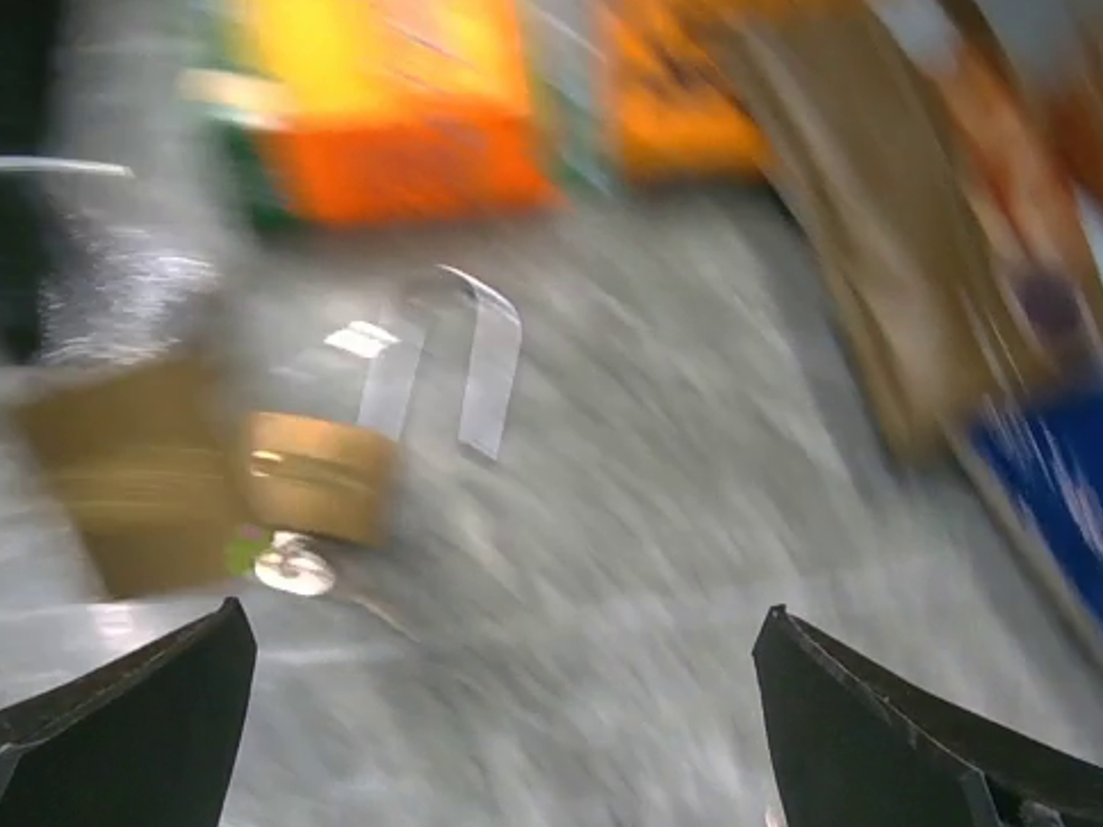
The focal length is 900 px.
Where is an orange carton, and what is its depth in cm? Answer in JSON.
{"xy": [406, 121], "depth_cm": 33.5}
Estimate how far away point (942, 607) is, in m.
0.37
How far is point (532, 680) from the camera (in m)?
0.35
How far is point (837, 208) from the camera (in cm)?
35.4
